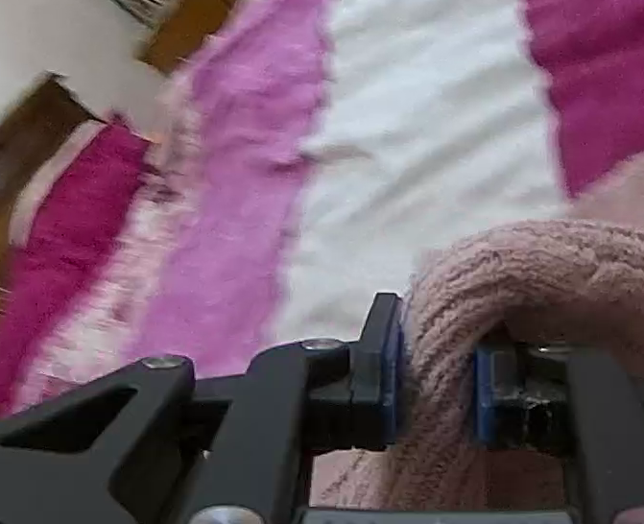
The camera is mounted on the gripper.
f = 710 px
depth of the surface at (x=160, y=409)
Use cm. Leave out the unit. 8.2
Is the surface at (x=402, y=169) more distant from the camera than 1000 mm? No
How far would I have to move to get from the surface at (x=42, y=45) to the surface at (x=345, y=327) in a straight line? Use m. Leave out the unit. 2.289
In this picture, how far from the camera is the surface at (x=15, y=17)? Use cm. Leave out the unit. 230.8
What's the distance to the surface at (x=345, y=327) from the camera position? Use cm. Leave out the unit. 43.8
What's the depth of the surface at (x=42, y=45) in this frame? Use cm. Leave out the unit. 233.6
